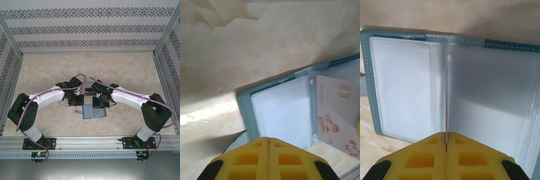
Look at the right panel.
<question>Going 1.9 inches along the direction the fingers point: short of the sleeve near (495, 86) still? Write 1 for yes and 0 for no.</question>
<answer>0</answer>
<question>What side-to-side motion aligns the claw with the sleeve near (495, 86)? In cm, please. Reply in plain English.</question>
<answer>The left-right offset of the sleeve near (495, 86) with respect to the end effector is 3.4 centimetres right.</answer>
